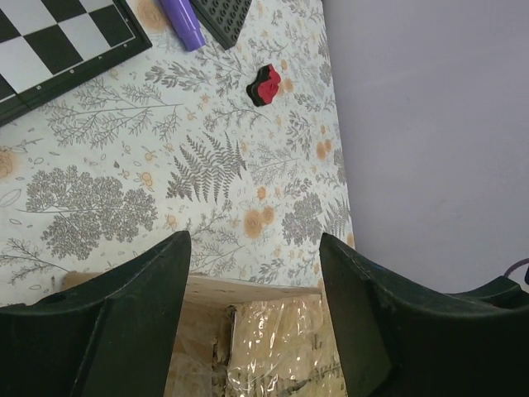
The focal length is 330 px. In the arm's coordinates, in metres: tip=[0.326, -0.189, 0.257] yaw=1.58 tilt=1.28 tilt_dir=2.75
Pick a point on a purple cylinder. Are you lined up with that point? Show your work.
Purple cylinder: at (180, 14)
Spot straight below the gripper: (52, 252)
Gap right in the picture ≈ 0.092 m
Gap up in the picture ≈ 0.293 m
Picture right, in the arm's axes = (cos(yaw), sin(yaw)) = (cos(1.58), sin(1.58)) = (-0.009, 1.000)
Picture up, in the arm's axes = (-sin(yaw), cos(yaw)) = (-1.000, -0.009)
Move = gap right × picture right + gap up × picture up = 0.092 × (-0.009, 1.000) + 0.293 × (-1.000, -0.009) = (-0.294, 0.089) m
New position = tip + move = (0.326, -0.189) + (-0.294, 0.089) = (0.032, -0.100) m
Distance to move = √((-0.294)² + 0.089²) = 0.307 m
Lined up (within 0.02 m)? 0.307 ≥ 0.02, so no
